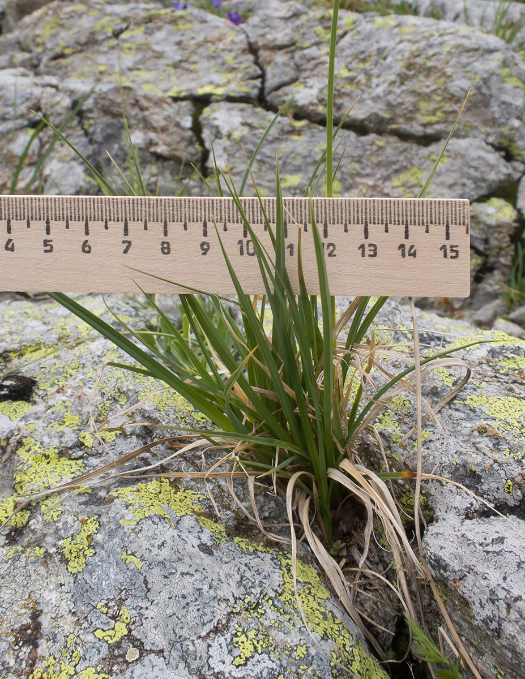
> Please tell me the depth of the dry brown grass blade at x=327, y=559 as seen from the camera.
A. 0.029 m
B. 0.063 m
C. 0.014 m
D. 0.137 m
D
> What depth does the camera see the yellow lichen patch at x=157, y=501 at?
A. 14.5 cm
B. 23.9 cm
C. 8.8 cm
A
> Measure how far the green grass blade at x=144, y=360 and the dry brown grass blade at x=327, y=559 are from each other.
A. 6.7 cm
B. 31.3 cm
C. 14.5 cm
A
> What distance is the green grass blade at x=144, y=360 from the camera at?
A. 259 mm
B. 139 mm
B
